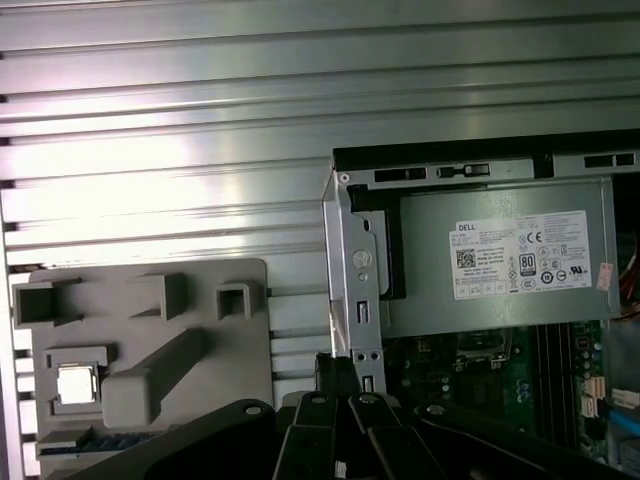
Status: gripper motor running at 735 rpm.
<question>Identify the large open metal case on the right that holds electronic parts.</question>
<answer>It is an open desktop computer.</answer>
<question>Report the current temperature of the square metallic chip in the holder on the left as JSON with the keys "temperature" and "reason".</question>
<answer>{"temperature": null, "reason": "The temperature can't be told from a photo."}</answer>
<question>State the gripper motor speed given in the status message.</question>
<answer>The gripper motor speed is 735 rpm.</answer>
<question>What's the camera depth reading for the surface at (110, 438) (cm)?</question>
<answer>35.7</answer>
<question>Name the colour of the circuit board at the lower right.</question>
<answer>The circuit board is green.</answer>
<question>The surface at (407, 294) closer than the grey fixture seen at (190, 299)? Return a boolean.</question>
<answer>True</answer>
